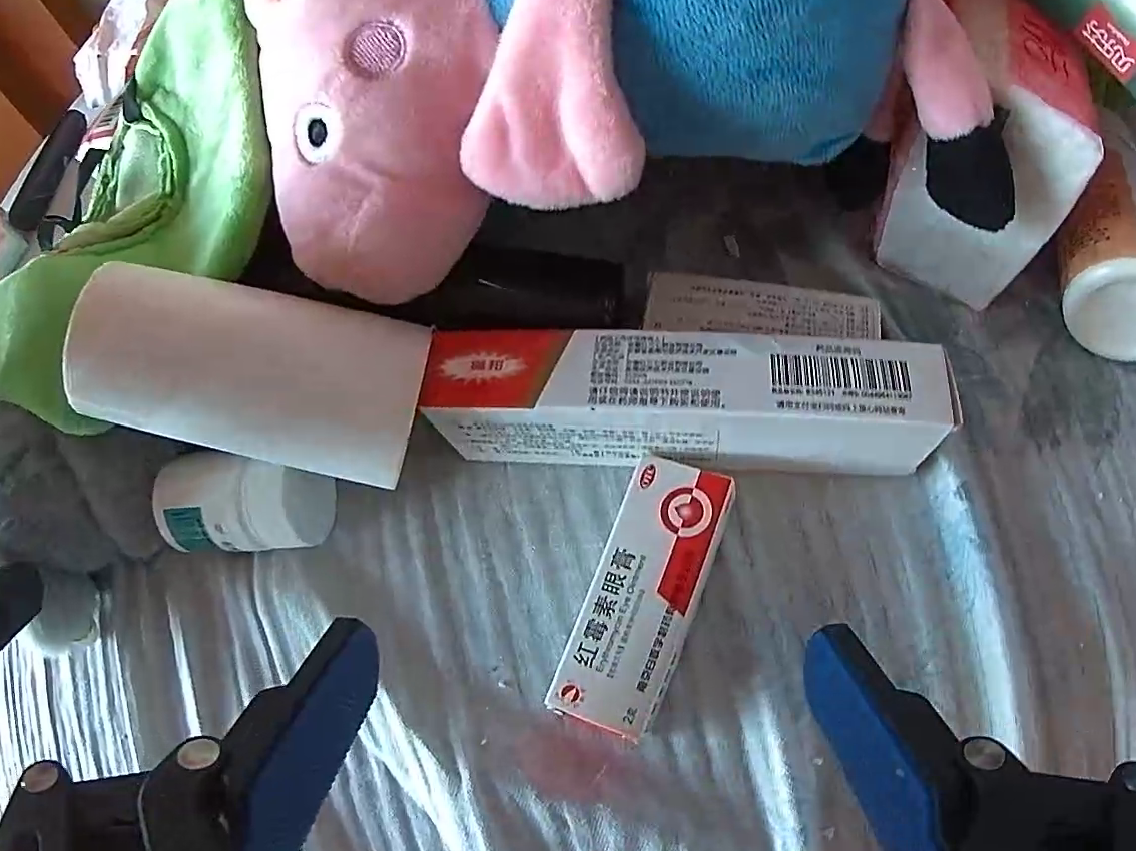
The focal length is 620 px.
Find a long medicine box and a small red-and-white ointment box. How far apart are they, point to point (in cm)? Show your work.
Long medicine box: pixel (688, 404), depth ~ 13.9 cm
Small red-and-white ointment box: pixel (643, 595), depth ~ 14.9 cm
Gap across the image ~ 4.7 cm
Depth gap = 14.9 - 13.9 = 1.0 cm
Straight-line distance = sqrt(gap across the image**2 + depth gap**2) = sqrt(4.7**2 + 1.0**2) = 4.8 cm
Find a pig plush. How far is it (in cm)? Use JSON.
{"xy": [568, 34], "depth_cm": 10.0}
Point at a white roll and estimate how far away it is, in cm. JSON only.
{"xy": [247, 374], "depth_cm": 13.3}
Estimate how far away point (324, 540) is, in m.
0.182
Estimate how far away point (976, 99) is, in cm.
10.4
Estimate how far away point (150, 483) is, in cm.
16.7
